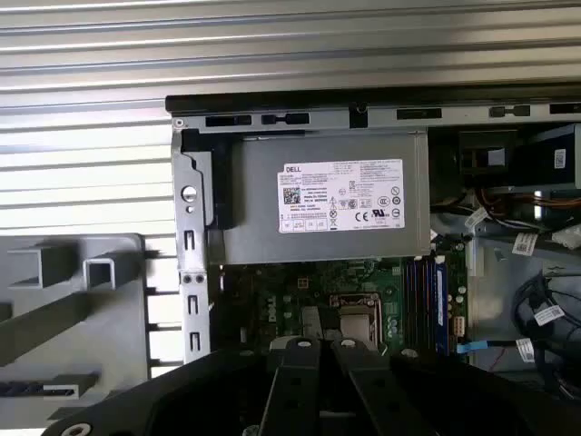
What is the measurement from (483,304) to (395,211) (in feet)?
0.79

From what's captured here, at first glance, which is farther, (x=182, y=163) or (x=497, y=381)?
(x=182, y=163)

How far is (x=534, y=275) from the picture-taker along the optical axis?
0.39m

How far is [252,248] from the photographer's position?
0.22 metres

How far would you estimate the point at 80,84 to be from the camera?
36.8cm

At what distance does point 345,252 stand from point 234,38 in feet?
0.87

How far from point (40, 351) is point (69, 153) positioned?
0.21 metres

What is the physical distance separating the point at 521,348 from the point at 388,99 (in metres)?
0.31

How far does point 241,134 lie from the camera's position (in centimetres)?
21.6

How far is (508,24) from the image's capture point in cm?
36.2

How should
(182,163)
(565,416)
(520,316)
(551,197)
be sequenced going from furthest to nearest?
(520,316), (551,197), (182,163), (565,416)

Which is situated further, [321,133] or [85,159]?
[85,159]

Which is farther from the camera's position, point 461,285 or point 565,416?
point 461,285

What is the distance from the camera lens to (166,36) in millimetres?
364

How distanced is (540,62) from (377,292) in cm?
29.0

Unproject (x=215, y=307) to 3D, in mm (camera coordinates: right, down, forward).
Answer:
(-48, 54, 226)

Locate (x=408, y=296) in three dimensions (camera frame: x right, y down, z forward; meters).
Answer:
(0.120, 0.076, 0.366)

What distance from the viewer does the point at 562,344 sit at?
0.38 m

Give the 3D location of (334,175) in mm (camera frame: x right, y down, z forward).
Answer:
(27, -28, 222)

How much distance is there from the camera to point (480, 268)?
14.84 inches

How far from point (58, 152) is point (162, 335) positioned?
0.22 m

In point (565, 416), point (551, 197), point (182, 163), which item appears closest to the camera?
point (565, 416)

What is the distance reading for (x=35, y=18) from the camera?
0.36m
